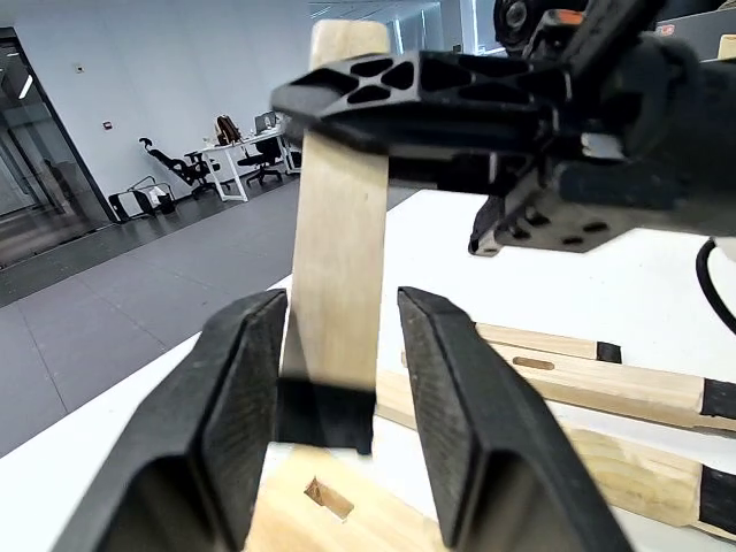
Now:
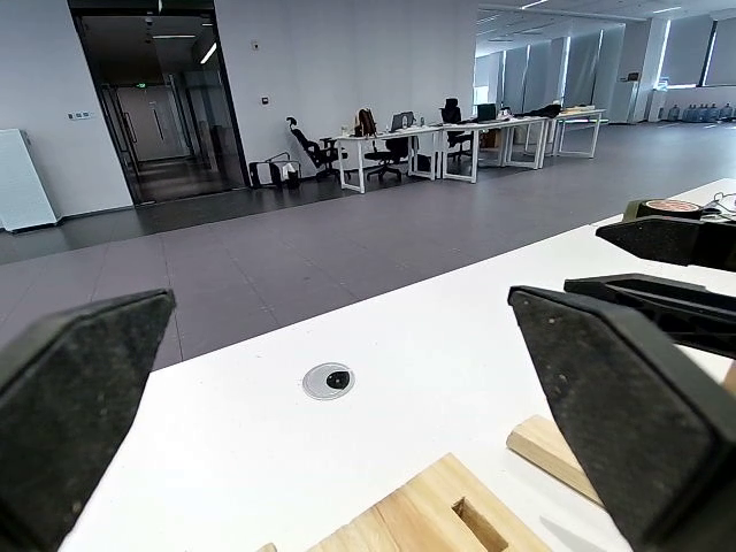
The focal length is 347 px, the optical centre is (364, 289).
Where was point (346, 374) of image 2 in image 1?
hidden
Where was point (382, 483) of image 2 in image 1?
hidden
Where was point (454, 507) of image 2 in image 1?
[307, 490]
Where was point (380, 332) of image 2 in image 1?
hidden
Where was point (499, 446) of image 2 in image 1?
hidden
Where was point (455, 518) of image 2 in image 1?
[308, 500]
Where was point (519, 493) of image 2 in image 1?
[377, 451]
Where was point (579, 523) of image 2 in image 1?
hidden
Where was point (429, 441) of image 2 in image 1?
hidden
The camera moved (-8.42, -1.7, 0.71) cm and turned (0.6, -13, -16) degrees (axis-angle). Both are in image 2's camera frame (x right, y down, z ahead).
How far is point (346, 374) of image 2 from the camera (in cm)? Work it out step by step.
Match in image 1: hidden, so can't triangulate
Depth ≈ 42.5 cm
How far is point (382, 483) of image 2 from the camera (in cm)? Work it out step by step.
Match in image 1: hidden, so can't triangulate
Depth ≈ 29.0 cm
